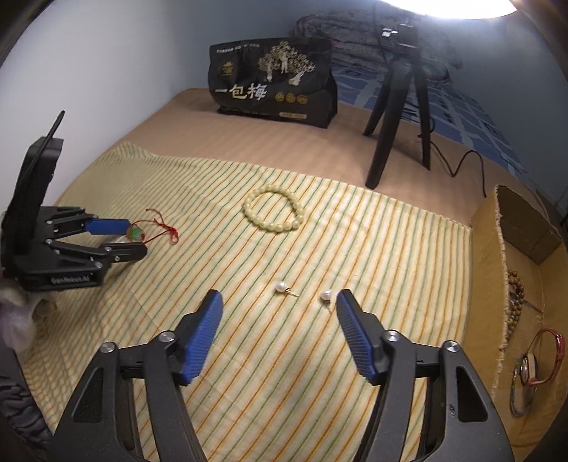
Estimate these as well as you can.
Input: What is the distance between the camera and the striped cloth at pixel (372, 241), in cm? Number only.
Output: 18.1
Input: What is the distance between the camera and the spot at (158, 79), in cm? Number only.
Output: 39.1
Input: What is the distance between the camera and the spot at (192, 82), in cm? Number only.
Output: 48.6
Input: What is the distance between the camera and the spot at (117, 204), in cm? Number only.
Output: 23.7
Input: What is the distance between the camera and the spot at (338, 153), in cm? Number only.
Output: 26.9
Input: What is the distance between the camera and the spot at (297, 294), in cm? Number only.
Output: 16.0
